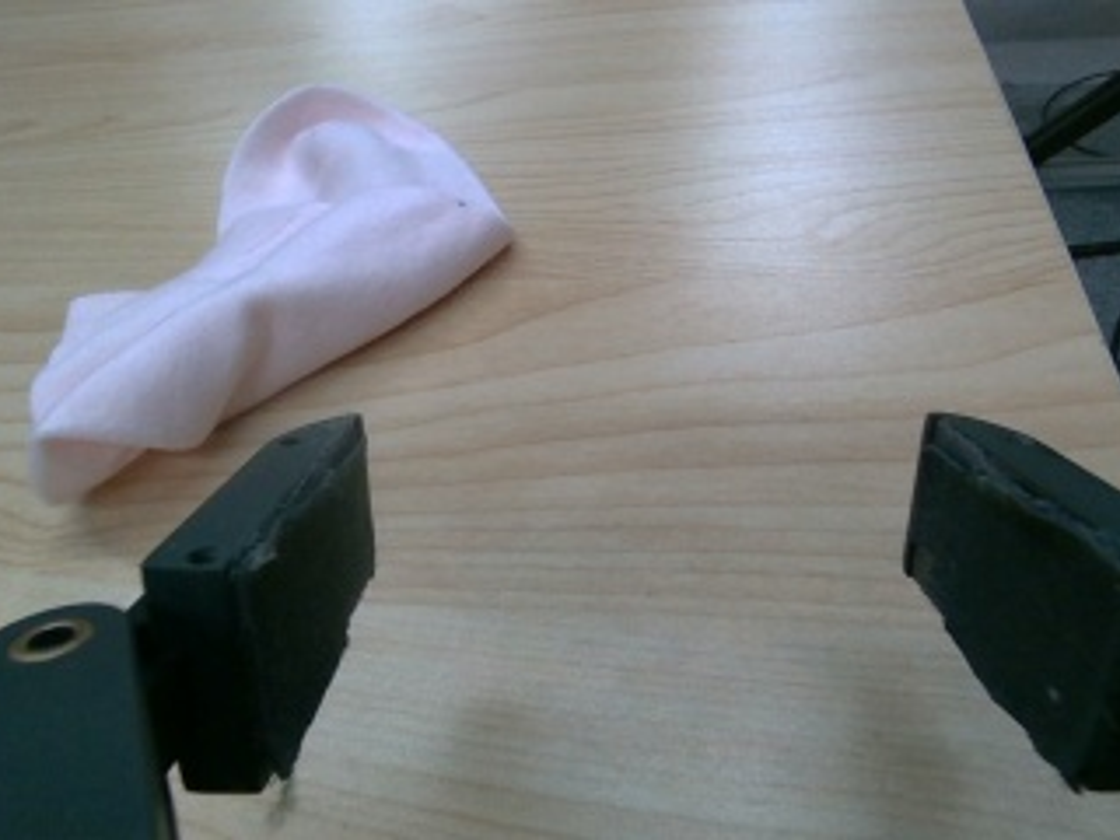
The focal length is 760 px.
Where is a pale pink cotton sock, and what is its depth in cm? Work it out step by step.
Pixel: (362, 218)
Edges: (31, 417), (442, 143)
Apparent span = √((442 − 31)² + (417 − 143)²) = 494 px
Actual span ≈ 12.2 cm
Distance from the camera = focal length × actual span / apparent span = 760 × 12.2 / 494 = 18.8 cm
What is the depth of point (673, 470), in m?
0.144
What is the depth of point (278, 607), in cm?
7.2
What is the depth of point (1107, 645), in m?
0.065
